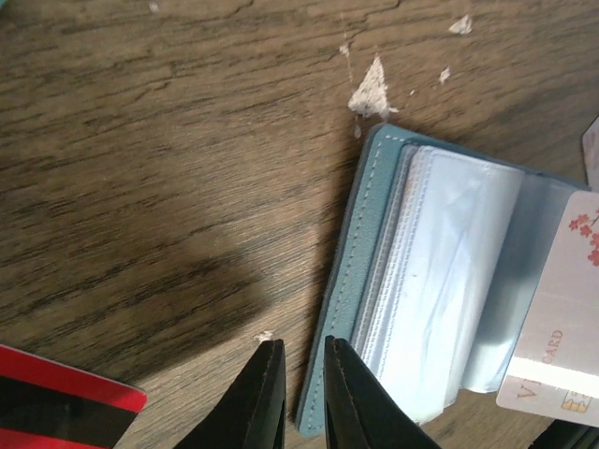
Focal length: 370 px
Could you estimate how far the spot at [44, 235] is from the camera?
About 7.4 centimeters.
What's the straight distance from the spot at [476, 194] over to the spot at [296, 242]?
About 6.4 centimeters.
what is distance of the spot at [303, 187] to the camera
About 10.3 centimeters.
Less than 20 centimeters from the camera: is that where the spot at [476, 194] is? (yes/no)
Yes.
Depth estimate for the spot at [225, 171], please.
About 9.0 centimeters.
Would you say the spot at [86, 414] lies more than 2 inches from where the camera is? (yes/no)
Yes.
